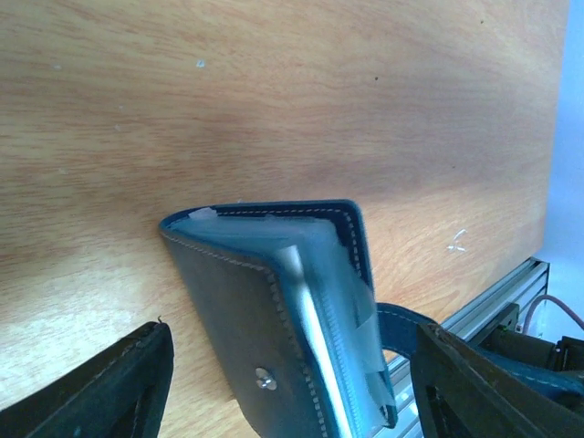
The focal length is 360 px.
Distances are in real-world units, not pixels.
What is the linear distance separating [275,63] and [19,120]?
0.356ft

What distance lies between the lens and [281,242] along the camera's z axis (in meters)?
0.101

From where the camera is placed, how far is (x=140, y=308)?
0.460 feet

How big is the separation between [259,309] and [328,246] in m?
0.028

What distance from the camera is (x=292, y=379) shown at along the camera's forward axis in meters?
0.112

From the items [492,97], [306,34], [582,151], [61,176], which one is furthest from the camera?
[582,151]

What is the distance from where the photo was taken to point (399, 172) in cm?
26.0

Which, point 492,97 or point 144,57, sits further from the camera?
point 492,97

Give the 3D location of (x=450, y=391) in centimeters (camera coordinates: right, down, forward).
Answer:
(3.2, 3.5, 7.0)

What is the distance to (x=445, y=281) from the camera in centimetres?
34.3

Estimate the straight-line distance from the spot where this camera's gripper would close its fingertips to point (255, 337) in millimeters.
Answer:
27

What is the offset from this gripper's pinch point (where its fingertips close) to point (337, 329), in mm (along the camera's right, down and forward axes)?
(14, 1, 14)

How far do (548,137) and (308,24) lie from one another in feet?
1.790

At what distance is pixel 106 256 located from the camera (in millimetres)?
129

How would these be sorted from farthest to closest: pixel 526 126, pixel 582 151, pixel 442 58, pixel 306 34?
1. pixel 582 151
2. pixel 526 126
3. pixel 442 58
4. pixel 306 34

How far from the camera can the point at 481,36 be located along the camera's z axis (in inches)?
13.13

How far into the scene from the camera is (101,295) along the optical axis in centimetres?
13.0

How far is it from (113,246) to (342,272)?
8.3 cm

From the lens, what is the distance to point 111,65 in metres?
0.123

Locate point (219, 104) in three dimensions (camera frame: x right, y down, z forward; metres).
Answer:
(-0.030, -0.048, 0.154)

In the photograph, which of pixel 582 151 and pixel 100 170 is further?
pixel 582 151

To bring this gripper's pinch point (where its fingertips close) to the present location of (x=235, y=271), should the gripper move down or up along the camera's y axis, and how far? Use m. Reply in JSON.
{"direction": "up", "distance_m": 0.017}

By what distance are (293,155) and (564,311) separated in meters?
0.717

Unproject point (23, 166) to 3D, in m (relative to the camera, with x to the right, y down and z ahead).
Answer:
(-0.082, -0.015, 0.109)

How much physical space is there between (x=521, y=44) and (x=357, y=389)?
0.469 m

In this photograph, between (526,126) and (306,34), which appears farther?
(526,126)

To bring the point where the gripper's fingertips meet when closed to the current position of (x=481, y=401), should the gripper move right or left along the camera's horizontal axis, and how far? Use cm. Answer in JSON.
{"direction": "right", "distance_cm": 3.2}
